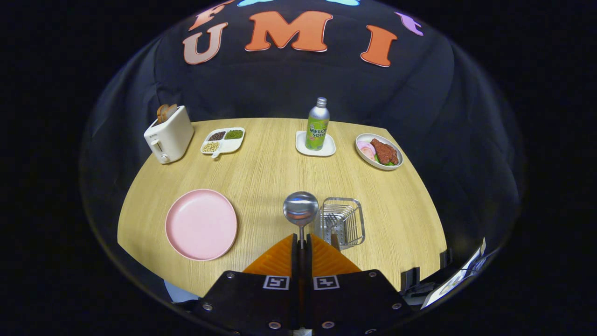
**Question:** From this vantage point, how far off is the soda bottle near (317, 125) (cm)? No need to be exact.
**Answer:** about 41 centimetres

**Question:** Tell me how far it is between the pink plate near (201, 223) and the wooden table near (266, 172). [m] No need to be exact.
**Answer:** about 0.24 metres

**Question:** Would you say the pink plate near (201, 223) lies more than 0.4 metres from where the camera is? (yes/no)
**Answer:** no

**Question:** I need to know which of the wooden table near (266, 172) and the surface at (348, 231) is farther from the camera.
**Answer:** the wooden table near (266, 172)

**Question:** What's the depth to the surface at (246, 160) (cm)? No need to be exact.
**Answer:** about 45 centimetres

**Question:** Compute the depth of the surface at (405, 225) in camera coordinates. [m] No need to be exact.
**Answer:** about 0.32 metres

